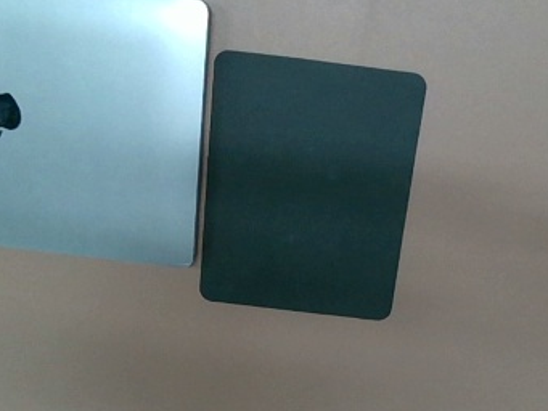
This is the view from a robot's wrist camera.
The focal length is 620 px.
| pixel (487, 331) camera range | 0.517 meters. |
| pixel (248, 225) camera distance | 0.513 meters. |
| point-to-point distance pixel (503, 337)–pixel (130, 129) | 0.353 meters. |
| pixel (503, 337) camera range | 0.517 meters. |
